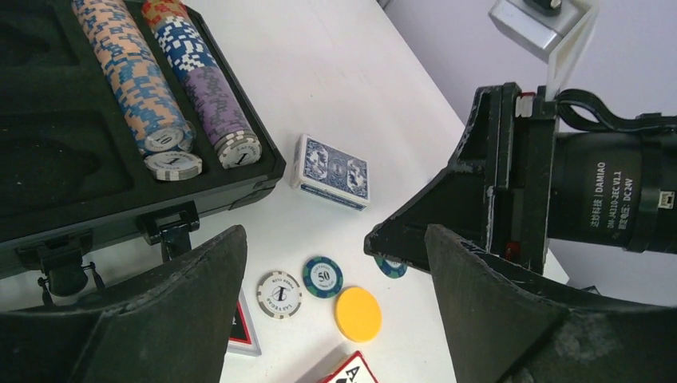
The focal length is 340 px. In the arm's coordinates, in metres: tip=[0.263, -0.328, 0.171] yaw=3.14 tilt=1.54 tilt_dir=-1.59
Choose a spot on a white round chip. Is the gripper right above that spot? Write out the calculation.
White round chip: at (278, 293)
Going straight down, the gripper lands at: (226, 326)
Gap right in the picture ≈ 0.037 m
Gap up in the picture ≈ 0.033 m
Picture right, in the arm's axes = (cos(yaw), sin(yaw)) = (cos(3.14), sin(3.14)) = (-1.000, 0.002)
Picture up, in the arm's axes = (-sin(yaw), cos(yaw)) = (-0.002, -1.000)
Move = gap right × picture right + gap up × picture up = 0.037 × (-1.000, 0.002) + 0.033 × (-0.002, -1.000) = (-0.037, -0.033) m
New position = tip + move = (0.263, -0.328) + (-0.037, -0.033) = (0.226, -0.361) m
Length of the move = √((-0.037)² + (-0.033)²) = 0.050 m
Lined up (within 0.02 m)? 0.050 ≥ 0.02, so no
